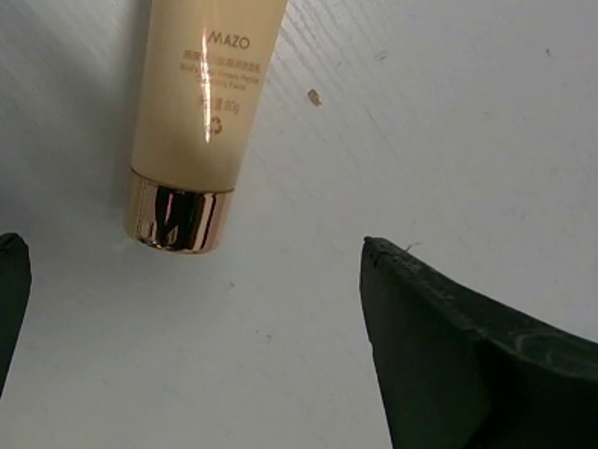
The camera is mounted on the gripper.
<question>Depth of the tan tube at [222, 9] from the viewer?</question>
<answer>163 mm.</answer>
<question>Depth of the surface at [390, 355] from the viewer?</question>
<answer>129 mm.</answer>
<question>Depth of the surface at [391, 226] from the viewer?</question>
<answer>256 mm.</answer>
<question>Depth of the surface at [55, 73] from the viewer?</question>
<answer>173 mm.</answer>
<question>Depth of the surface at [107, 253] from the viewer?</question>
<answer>208 mm.</answer>
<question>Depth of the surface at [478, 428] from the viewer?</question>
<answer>88 mm.</answer>
